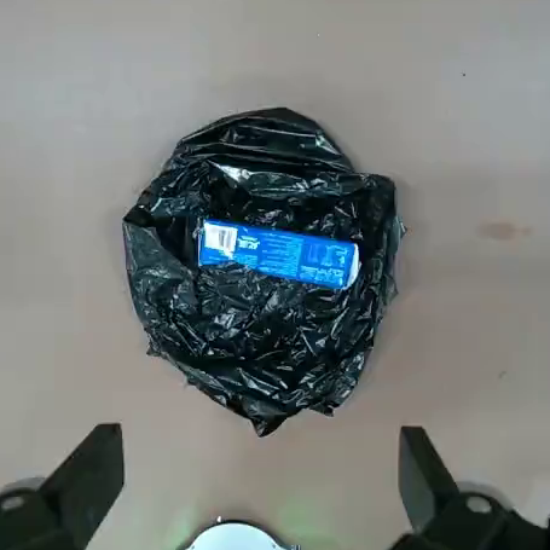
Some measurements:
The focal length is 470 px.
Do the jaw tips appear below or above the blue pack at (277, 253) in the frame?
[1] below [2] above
[1]
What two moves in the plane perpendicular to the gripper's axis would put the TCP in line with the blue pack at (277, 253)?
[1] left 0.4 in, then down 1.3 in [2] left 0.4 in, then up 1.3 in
[2]
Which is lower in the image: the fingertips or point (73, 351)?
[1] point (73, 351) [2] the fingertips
[2]
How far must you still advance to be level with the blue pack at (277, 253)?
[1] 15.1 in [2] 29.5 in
[1]
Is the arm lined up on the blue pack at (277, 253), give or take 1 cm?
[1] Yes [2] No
[2]
